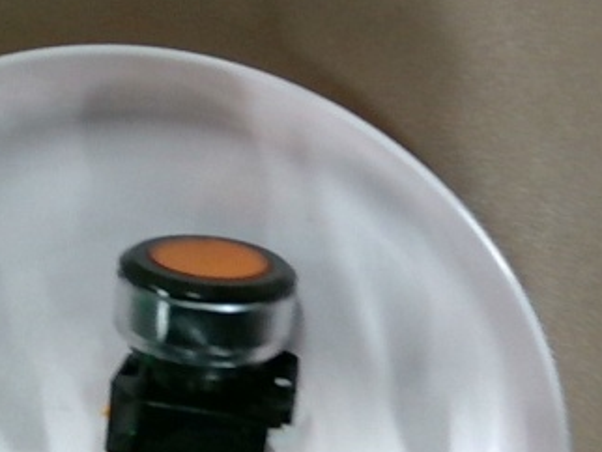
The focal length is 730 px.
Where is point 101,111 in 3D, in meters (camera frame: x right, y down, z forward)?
(-0.041, -0.024, 0.149)

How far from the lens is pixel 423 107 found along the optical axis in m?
0.15

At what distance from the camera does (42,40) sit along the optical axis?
6.00 inches

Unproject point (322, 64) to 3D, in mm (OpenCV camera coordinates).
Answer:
(4, -34, 152)

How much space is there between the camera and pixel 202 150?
0.499 feet

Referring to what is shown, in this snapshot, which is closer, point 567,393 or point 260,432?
point 260,432

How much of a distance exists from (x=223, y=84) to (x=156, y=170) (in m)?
0.03

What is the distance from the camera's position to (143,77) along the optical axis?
5.58 inches

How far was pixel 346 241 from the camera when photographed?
0.15 metres

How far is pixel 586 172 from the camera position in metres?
0.15

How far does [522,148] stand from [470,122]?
1.2 cm

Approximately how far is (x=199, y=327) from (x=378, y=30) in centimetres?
7.1

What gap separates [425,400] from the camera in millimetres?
161

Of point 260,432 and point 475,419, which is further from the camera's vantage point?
point 475,419

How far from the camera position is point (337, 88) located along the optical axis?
6.00 inches

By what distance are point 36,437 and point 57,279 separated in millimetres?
40

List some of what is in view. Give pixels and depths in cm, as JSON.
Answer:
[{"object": "orange switch", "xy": [200, 339], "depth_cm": 12.9}]
